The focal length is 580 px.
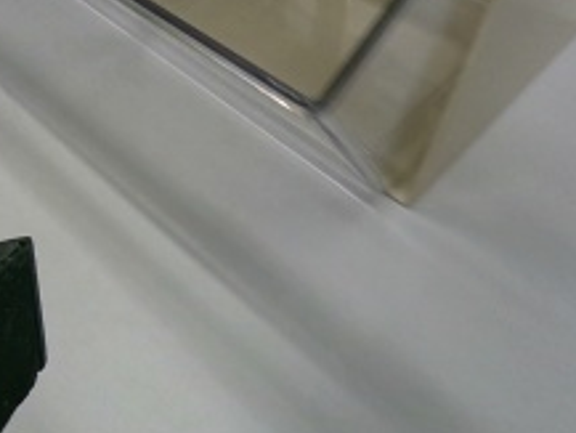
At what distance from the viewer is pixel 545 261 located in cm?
18.3

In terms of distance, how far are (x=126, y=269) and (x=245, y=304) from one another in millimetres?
40

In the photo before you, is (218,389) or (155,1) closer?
(218,389)

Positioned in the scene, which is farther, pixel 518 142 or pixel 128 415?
pixel 518 142

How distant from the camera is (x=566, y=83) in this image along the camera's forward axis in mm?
226

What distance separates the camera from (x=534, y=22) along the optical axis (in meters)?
0.187

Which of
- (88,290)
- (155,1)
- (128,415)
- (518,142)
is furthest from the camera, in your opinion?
(155,1)

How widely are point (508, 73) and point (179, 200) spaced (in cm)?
11.8

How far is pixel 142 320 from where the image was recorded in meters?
0.172

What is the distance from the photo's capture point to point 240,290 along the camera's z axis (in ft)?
0.584

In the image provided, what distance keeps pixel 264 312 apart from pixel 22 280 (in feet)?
0.326

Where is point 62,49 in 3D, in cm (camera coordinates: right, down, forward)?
(-9.5, -7.1, 24.0)

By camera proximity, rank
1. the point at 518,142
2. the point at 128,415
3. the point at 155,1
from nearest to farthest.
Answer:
the point at 128,415, the point at 518,142, the point at 155,1

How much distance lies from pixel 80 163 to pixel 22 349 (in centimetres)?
13.5

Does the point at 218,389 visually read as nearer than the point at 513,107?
Yes

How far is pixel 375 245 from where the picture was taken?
7.34 inches

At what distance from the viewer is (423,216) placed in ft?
0.632

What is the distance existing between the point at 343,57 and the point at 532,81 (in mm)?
73

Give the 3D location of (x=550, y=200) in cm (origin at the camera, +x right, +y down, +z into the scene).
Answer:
(8.8, -0.5, 19.6)

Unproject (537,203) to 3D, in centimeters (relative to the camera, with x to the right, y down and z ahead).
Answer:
(8.3, -0.4, 19.5)

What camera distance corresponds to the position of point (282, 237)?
0.188 meters

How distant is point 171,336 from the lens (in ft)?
0.556

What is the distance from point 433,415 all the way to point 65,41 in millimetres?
205
